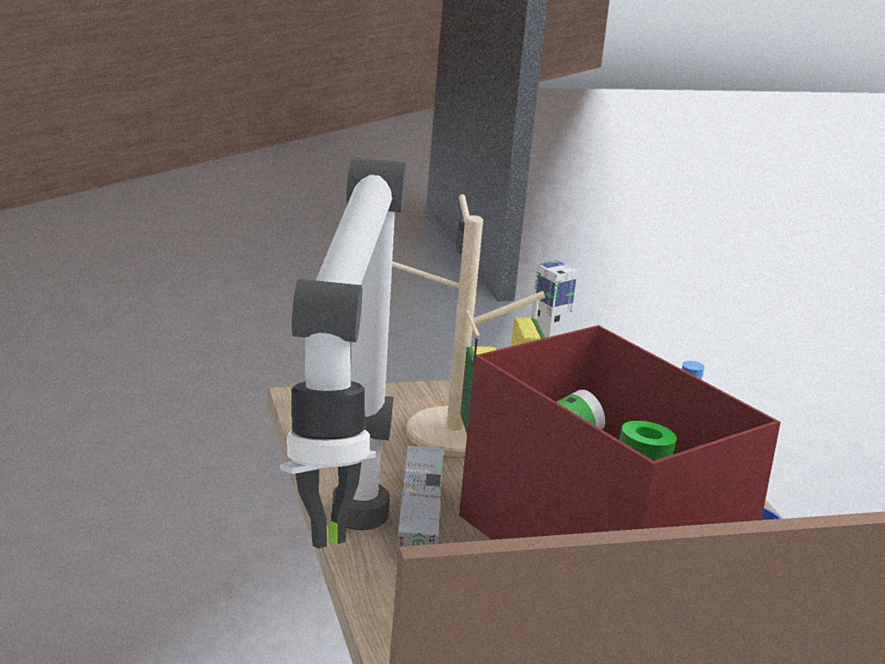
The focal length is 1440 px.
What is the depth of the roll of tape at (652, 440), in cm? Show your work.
Actual span ≈ 6.3 cm
Edge pixels: (620, 433), (674, 446)
Span in the image = √((674 - 620)² + (446 - 433)²) = 56 px
Depth = focal length × actual span / span in the image = 1440 × 6.3 / 56 = 162.0 cm
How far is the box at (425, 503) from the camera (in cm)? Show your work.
Actual span ≈ 4.6 cm
Edge pixels: (402, 502), (440, 505)
Span in the image = √((440 - 402)² + (505 - 502)²) = 38 px
Depth = focal length × actual span / span in the image = 1440 × 4.6 / 38 = 174.3 cm
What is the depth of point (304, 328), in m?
1.292
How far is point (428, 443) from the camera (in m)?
1.930
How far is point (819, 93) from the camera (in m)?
6.886
